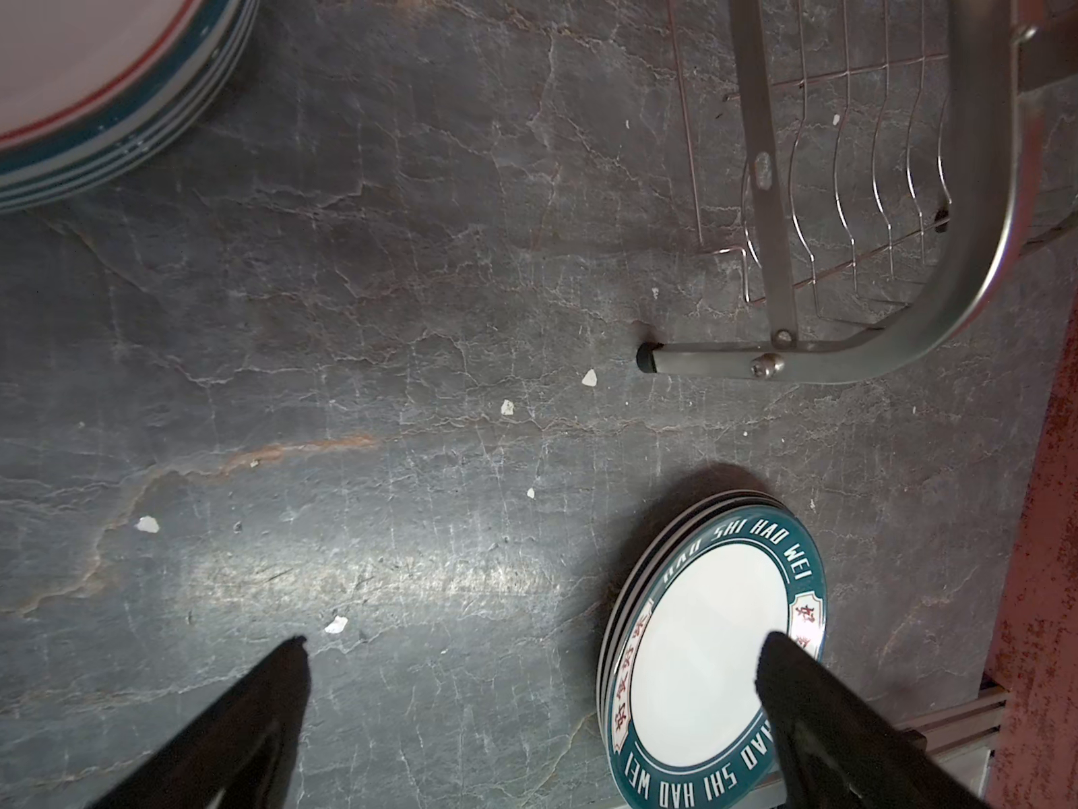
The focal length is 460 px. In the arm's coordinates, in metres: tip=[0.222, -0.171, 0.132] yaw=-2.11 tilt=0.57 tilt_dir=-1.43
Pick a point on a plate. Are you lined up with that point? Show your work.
Plate: pixel (738, 582)
Spot straight below the gripper: (412, 490)
Error right in the image ≈ 0.203 m
Error up in the image ≈ -0.084 m
Image right, in the arm's axes = (cos(yaw), sin(yaw)) = (cos(-2.11), sin(-2.11)) = (-0.513, -0.858)
Image up, in the arm's axes = (-sin(yaw), cos(yaw)) = (0.858, -0.513)
Move = error right * image right + error up * image up = 0.203 * (-0.513, -0.858) + (-0.084) * (0.858, -0.513) = (-0.176, -0.131) m
Target = tip + move = (0.222, -0.171) + (-0.176, -0.131) = (0.046, -0.302) m
Distance to move = sqrt((-0.176)^2 + (-0.131)^2) = 0.219 m
Lined up (within 0.02 m)? 0.219 >= 0.02, so no
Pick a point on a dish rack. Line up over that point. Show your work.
Dish rack: pixel (891, 113)
Spot straight below the gripper: (412, 490)
Error right in the image ≈ 0.343 m
Error up in the image ≈ 0.211 m
Image right, in the arm's axes = (cos(yaw), sin(yaw)) = (cos(-2.11), sin(-2.11)) = (-0.513, -0.858)
Image up, in the arm's axes = (-sin(yaw), cos(yaw)) = (0.858, -0.513)
Move = error right * image right + error up * image up = 0.343 * (-0.513, -0.858) + 0.211 * (0.858, -0.513) = (0.005, -0.403) m
Target = tip + move = (0.222, -0.171) + (0.005, -0.403) = (0.227, -0.574) m
Distance to move = sqrt(0.005^2 + (-0.403)^2) = 0.403 m
Lined up to begin with (within 0.02 m)? 0.403 >= 0.02, so no
